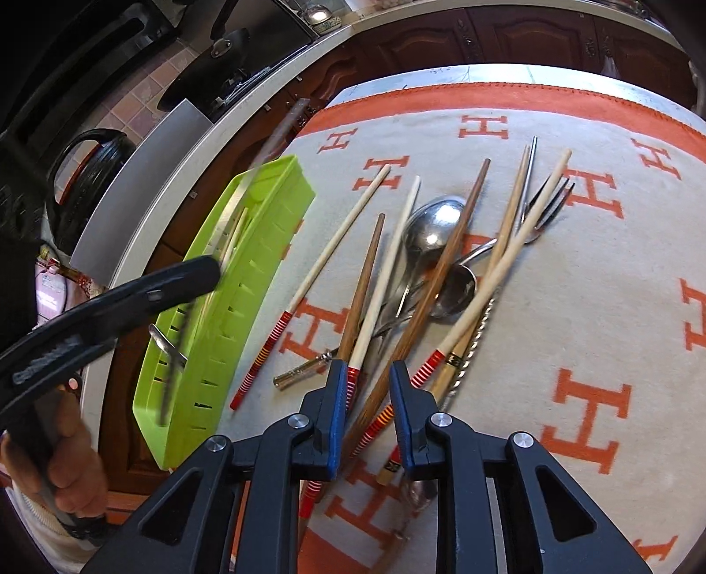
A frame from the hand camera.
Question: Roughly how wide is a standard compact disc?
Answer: A standard compact disc is about 12 centimetres across.

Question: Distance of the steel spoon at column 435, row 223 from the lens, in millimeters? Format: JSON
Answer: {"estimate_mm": 162}

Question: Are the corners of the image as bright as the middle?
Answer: No, the corners are darker than the brightly lit middle of the image.

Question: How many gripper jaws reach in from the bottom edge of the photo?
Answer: Two jaws.

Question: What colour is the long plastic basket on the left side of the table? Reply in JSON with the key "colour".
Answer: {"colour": "lime green"}

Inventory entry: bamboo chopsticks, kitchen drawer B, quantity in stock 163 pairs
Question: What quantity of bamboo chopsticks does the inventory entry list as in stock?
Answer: The entry lists 163 pairs of bamboo chopsticks in stock.

